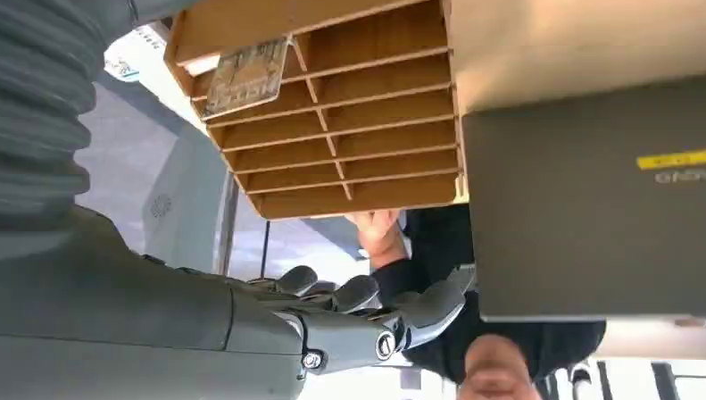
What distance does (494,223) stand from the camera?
323 millimetres

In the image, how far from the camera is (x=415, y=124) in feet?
1.07

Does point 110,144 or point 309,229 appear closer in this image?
point 110,144

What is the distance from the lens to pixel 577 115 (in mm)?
324

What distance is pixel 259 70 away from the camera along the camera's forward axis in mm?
253

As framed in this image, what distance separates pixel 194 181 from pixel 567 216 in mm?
1393

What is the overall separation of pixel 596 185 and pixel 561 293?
8.9 cm

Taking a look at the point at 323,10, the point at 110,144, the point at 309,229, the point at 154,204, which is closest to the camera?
the point at 323,10

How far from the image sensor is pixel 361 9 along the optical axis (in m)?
0.25

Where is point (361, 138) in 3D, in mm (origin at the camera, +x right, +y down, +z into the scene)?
(7, -52, 333)

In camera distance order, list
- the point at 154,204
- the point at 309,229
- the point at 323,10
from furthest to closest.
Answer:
the point at 309,229 > the point at 154,204 > the point at 323,10

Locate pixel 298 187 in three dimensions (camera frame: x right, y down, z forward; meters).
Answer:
(-0.052, -0.011, 0.367)

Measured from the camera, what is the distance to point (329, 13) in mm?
254

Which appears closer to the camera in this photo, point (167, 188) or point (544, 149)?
point (544, 149)

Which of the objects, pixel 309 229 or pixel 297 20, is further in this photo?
pixel 309 229

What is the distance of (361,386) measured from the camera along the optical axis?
5.91m

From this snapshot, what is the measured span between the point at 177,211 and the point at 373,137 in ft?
4.12

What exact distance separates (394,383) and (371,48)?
6241 mm

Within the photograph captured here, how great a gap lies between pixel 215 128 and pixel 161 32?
0.09 m

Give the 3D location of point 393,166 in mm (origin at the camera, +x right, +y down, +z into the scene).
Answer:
(35, -29, 341)

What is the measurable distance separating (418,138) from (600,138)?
14.6 centimetres

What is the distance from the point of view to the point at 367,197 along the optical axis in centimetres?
36.9

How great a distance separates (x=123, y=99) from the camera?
65.79 inches
